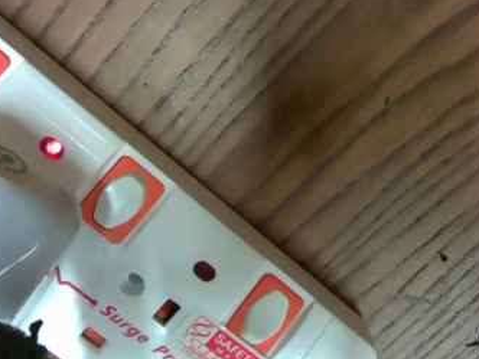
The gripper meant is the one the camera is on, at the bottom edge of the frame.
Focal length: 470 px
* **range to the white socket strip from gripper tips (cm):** 5.0
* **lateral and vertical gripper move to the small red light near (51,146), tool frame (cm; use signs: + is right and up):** [-5.9, 2.6]
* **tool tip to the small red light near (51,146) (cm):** 8.1
